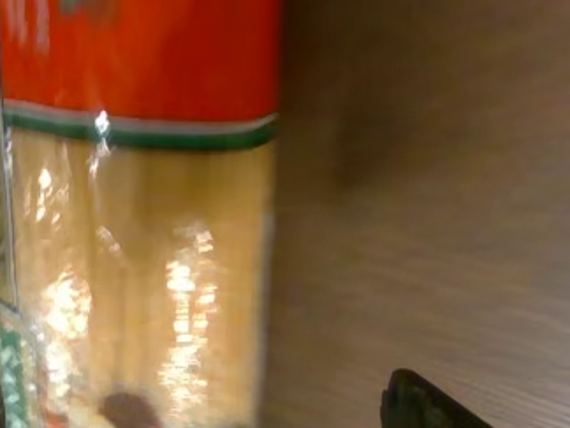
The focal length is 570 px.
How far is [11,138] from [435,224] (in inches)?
3.69

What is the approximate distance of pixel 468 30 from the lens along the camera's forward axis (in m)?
0.12

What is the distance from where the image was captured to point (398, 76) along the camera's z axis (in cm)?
12.3

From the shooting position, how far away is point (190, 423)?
0.420ft

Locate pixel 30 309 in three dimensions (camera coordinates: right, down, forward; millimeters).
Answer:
(-58, 22, 125)

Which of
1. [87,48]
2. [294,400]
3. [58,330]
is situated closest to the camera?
[87,48]

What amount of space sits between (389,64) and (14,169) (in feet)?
0.27

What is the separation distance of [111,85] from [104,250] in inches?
1.34

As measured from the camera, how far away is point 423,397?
0.09 meters

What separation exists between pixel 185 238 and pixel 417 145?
5.3 centimetres

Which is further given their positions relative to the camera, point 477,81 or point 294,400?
point 294,400

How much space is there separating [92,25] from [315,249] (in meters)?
0.07

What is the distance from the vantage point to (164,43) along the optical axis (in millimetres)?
102

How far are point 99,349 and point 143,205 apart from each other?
3.6 cm

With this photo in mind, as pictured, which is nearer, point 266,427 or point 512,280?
point 512,280

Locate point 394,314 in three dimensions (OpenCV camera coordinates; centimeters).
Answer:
(2.5, 2.3, 14.0)

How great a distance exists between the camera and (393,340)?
0.467 feet

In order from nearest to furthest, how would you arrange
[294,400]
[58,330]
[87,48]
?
[87,48]
[58,330]
[294,400]

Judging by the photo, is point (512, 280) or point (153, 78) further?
point (512, 280)

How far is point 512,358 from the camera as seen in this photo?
5.28 inches

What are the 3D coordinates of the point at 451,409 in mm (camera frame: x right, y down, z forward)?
(22, 26, 82)

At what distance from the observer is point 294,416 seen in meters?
0.16

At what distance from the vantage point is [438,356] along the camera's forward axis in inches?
5.50
